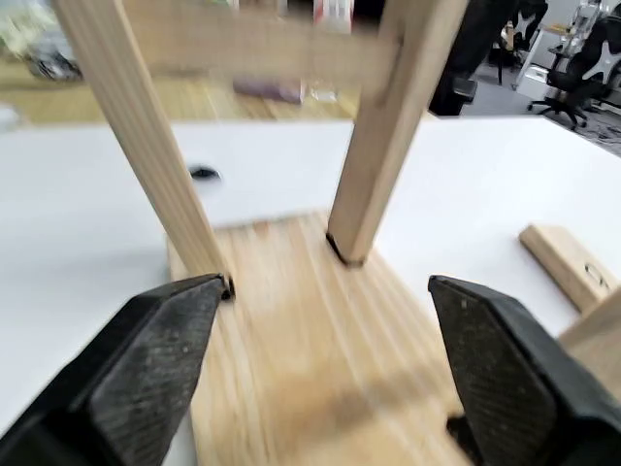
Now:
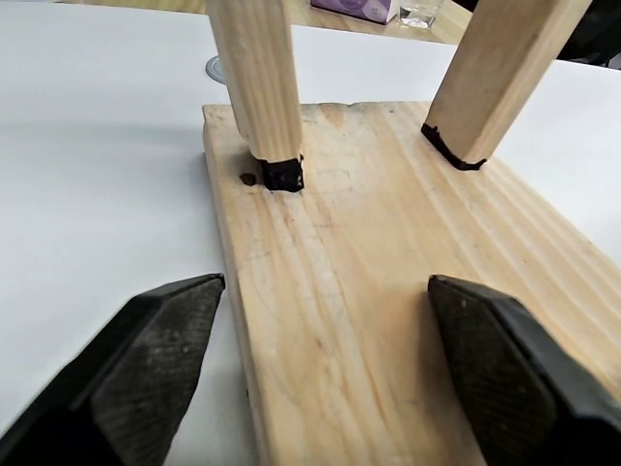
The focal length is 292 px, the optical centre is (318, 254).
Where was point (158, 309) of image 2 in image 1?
on the gripper
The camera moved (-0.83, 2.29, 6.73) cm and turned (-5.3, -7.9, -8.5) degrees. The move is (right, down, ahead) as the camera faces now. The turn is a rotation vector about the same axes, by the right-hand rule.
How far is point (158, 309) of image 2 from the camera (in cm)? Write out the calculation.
Match in image 1: it moves with the camera, so can't triangulate
Depth by eye ~ 6.5 cm
